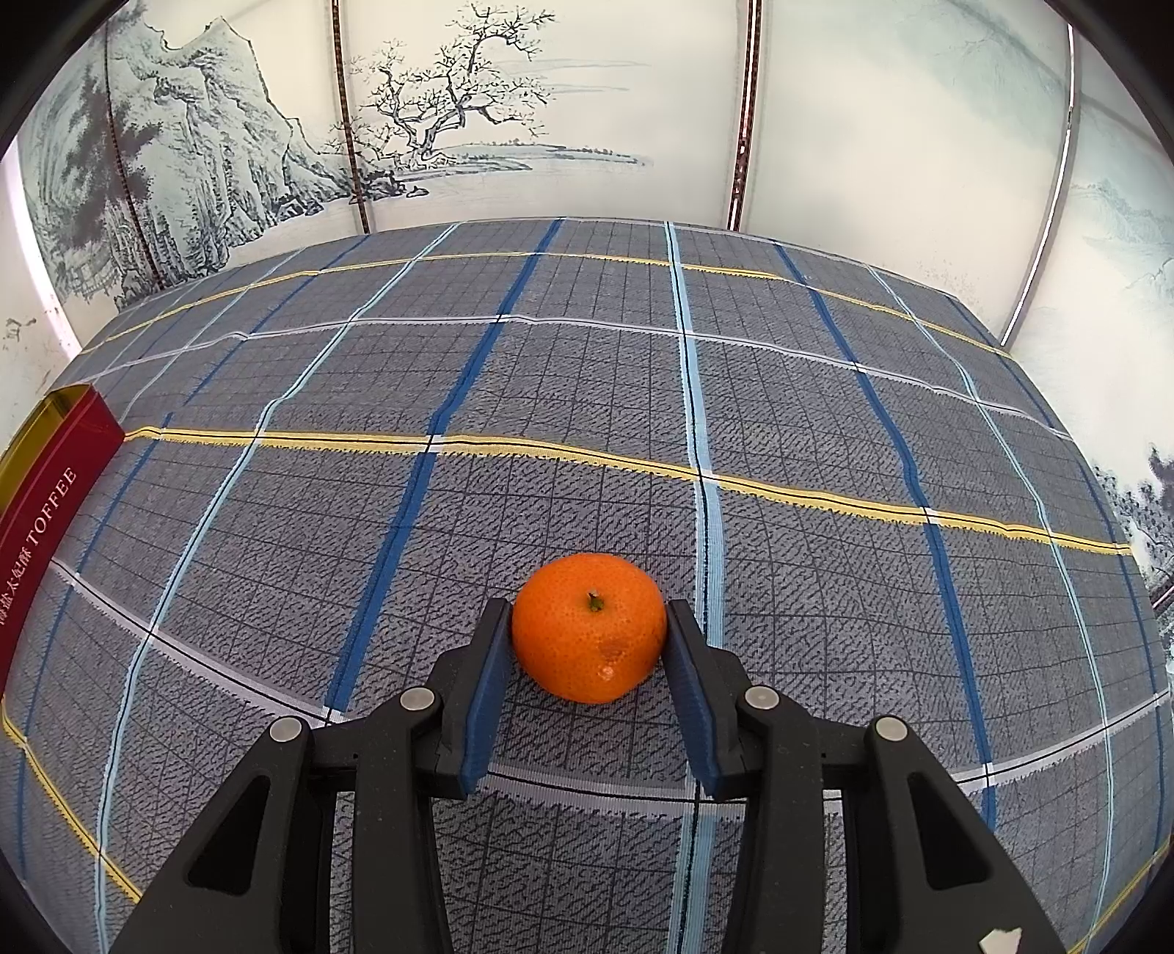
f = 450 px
[request] Give me the width of the dimpled round orange, please. Give it in mm.
[reply] 37 millimetres
